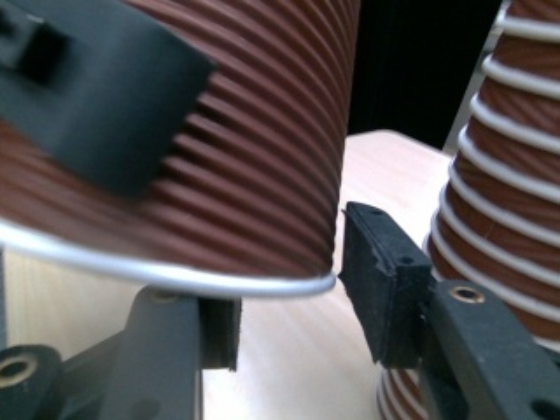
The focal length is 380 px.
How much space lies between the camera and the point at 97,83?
66 mm

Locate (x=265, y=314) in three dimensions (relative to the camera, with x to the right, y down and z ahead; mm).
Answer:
(-12, 83, 302)

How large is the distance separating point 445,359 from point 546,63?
96mm

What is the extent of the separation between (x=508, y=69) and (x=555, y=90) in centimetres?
1.8

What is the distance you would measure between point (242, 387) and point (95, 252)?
0.20 m

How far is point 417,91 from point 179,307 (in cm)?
138.4

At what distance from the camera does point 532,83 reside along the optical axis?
11.9cm

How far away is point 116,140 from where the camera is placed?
68 millimetres

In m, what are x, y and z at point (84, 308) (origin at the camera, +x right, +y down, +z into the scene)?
(-0.153, 0.078, 0.290)

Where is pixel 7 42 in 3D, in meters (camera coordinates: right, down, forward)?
(-0.050, -0.031, 0.067)

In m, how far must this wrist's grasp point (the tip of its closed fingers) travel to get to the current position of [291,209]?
0.02

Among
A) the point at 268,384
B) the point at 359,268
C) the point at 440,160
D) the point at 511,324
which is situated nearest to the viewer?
the point at 511,324

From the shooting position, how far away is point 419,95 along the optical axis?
4.290ft

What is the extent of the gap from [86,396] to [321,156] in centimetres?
7.6

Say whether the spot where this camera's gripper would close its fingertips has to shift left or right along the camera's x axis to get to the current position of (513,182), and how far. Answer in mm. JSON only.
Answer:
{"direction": "right", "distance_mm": 75}

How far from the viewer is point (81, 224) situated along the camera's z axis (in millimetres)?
79

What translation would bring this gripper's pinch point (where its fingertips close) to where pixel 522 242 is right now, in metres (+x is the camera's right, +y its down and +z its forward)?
(0.081, 0.005, 0.023)

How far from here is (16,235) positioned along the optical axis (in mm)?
78

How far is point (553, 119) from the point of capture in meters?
0.12

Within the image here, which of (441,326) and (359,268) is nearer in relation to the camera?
(441,326)

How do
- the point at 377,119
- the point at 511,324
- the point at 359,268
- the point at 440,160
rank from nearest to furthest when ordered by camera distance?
1. the point at 511,324
2. the point at 359,268
3. the point at 440,160
4. the point at 377,119

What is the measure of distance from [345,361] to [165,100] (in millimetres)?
246

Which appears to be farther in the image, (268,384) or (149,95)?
(268,384)

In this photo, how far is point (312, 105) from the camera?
3.84 inches

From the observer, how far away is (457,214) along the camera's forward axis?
0.16 meters

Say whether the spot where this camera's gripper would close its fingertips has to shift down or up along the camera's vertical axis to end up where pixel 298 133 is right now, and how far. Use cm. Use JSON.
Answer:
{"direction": "up", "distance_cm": 2.5}
